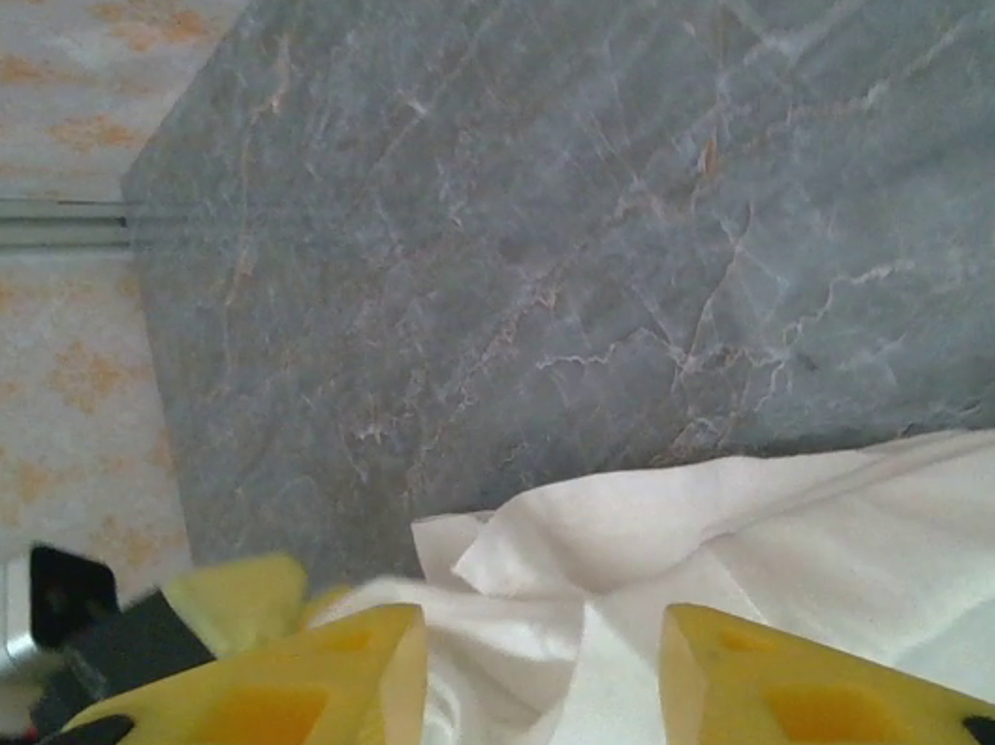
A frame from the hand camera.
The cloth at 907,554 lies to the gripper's right.
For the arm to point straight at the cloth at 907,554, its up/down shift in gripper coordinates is 0.020 m down.
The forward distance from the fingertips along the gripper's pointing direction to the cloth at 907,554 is 0.039 m.
